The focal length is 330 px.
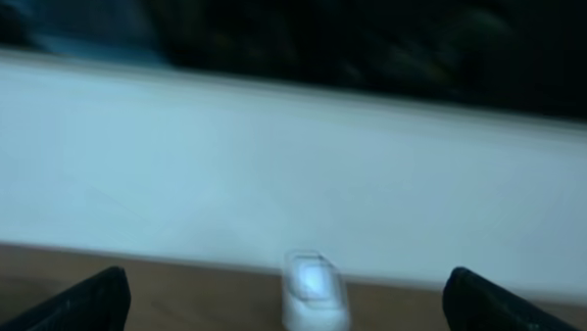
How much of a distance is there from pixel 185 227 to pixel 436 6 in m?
0.560

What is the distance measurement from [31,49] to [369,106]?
51.2cm

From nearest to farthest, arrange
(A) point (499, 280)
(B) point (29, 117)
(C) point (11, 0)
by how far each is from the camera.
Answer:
(C) point (11, 0) < (B) point (29, 117) < (A) point (499, 280)

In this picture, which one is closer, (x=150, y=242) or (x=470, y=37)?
(x=470, y=37)

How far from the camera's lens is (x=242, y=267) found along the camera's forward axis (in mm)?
692

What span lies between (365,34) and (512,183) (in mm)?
388

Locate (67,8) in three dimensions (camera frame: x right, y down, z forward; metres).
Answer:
(-0.312, -0.217, 0.446)

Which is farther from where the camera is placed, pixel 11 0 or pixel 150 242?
pixel 150 242

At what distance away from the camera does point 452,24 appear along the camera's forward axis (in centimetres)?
47.1

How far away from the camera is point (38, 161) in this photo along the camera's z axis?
56.0 cm

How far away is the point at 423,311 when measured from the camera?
26.18 inches

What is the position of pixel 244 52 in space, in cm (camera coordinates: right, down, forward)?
(-7.2, -16.5, 48.3)

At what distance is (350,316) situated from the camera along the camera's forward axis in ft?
2.066

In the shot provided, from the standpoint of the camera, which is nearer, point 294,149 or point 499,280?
point 294,149

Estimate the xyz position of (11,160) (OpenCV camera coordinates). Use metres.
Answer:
(-0.493, -0.008, 0.559)

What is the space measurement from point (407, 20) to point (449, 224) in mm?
391

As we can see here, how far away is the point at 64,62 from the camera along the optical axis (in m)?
0.483

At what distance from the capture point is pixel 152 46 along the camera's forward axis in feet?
1.557

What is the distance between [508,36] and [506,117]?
0.130m

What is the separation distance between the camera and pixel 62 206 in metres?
0.610

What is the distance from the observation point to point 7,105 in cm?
50.9

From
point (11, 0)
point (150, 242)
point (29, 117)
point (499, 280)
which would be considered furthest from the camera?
point (499, 280)

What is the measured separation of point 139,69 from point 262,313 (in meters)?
0.467
